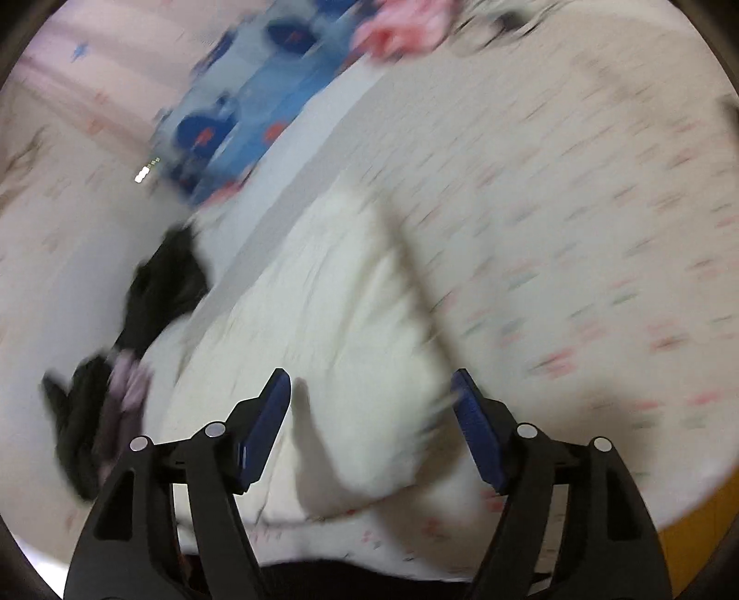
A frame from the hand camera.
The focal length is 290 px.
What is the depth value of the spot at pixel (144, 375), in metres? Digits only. 0.584
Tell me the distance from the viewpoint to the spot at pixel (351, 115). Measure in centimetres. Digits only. 56.0
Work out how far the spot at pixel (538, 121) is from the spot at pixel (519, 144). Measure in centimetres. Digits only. 3.8
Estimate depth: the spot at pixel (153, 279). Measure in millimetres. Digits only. 739
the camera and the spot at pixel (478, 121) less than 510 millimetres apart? Yep
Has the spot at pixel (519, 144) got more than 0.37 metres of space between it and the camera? Nope
